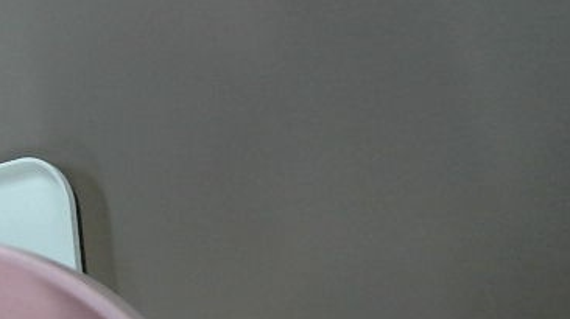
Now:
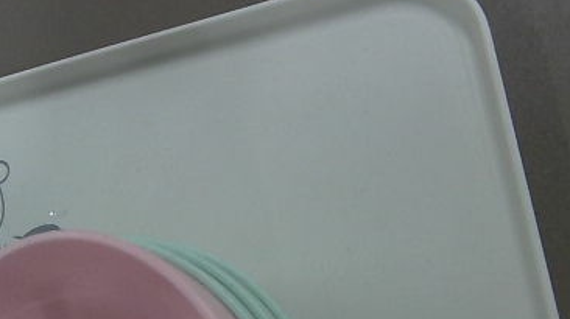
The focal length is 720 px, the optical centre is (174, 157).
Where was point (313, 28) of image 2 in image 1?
[1, 187]
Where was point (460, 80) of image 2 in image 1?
[68, 230]
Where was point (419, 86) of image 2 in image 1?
[49, 231]
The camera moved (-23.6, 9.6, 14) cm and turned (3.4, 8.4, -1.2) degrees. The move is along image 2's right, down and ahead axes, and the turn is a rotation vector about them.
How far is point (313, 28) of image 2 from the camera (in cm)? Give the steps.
In image 1: (1, 187)
Lens distortion: small
Corrected for the turn = (1, 187) rotated by (-3.4, -8.4, 1.2) degrees = (-118, 228)
Shift in x = -118 - 313 = -431 px
Pixels from centre = -118 - 174 = -292 px
Depth = (focal length * move right - pixels from centre * move ahead) / shift = (720 * (-23.6) - (-292) * 14) / (-431) = (-16992 - (-4088)) / (-431) = -12904 / (-431) = 29.9 cm
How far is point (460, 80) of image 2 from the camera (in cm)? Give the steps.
In image 1: (68, 230)
Lens distortion: small
Corrected for the turn = (68, 230) rotated by (-3.4, -8.4, 1.2) degrees = (-46, 273)
Shift in x = -46 - 460 = -506 px
Pixels from centre = -46 - 174 = -220 px
Depth = (focal length * move right - pixels from centre * move ahead) / shift = (720 * (-23.6) - (-220) * 14) / (-506) = (-16992 - (-3080)) / (-506) = -13912 / (-506) = 27.5 cm
